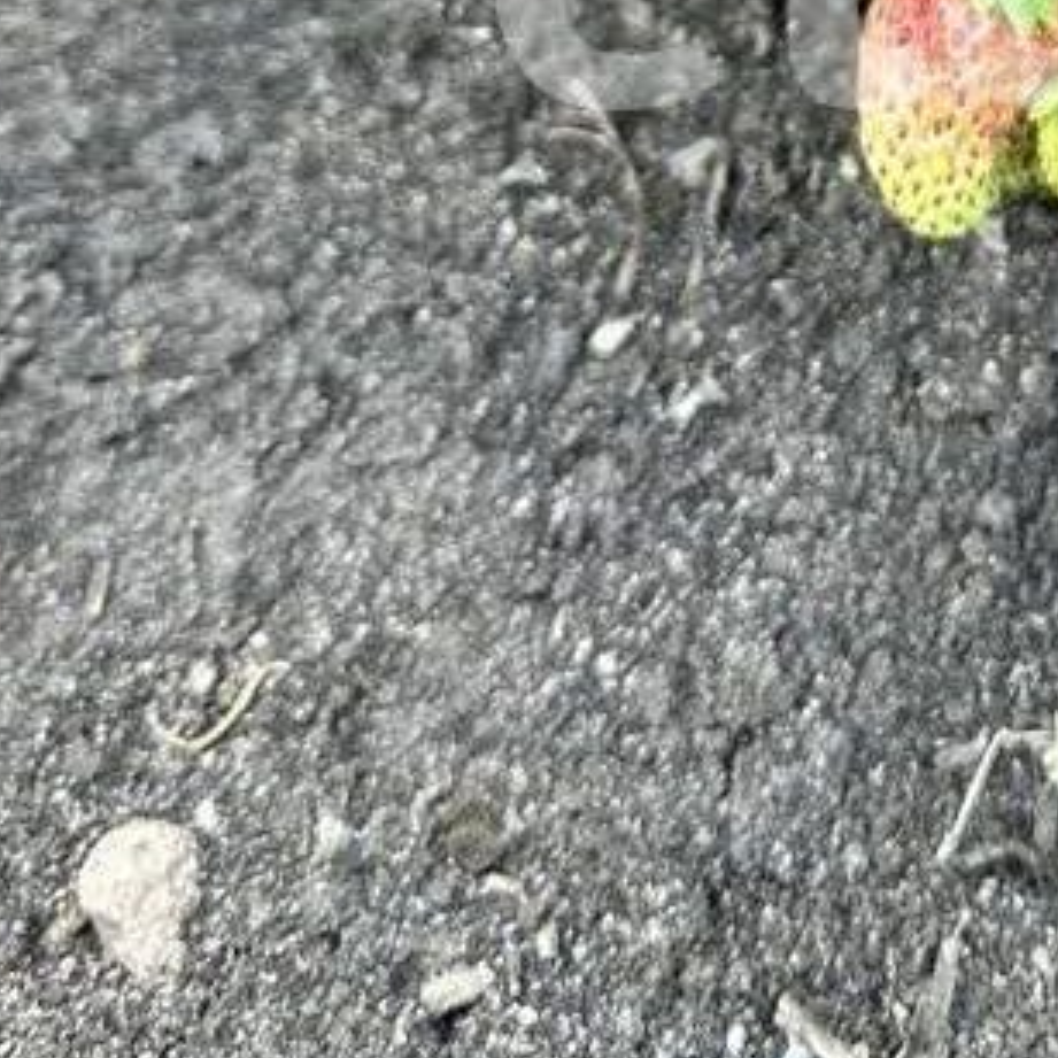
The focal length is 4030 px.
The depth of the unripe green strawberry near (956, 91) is 18.6 inches.
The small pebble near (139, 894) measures 0.6 inches across.
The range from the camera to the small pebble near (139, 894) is 19.3 inches.
